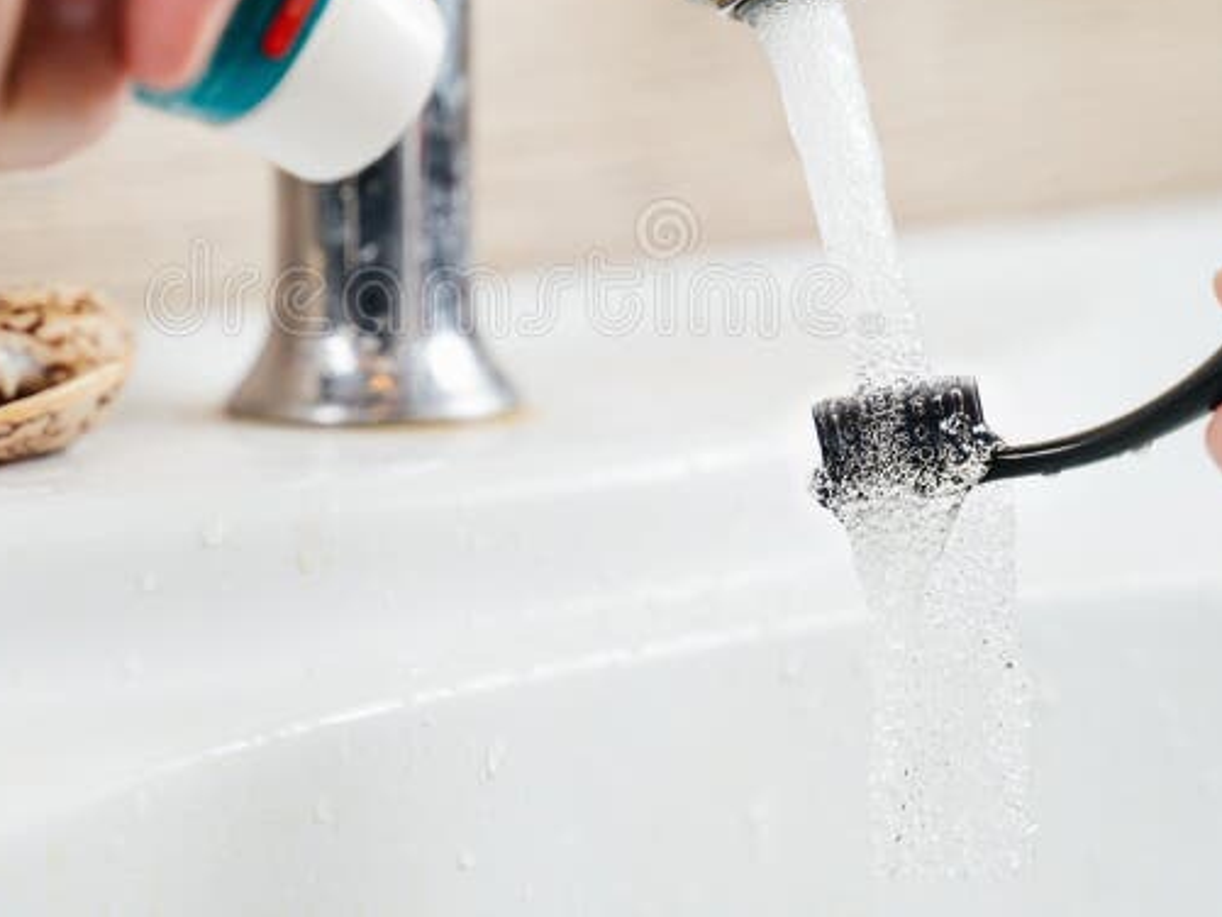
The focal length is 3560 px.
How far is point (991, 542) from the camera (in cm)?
55.4
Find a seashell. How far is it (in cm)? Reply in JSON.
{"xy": [13, 376], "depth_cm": 60.3}
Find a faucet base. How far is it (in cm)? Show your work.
Location: (374, 381)
Endpoints: (237, 388), (510, 384)
Size in the image = sqrt((510 - 237)^2 + (388 - 384)^2) = 273 px
Physical size ≈ 5.0 cm
Distance = focal length * physical size / size in the image = 3560 * 5.0 / 273 = 65.2 cm
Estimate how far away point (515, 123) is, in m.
0.771
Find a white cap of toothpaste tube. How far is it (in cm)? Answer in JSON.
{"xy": [323, 57], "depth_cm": 52.8}
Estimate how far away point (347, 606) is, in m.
0.593
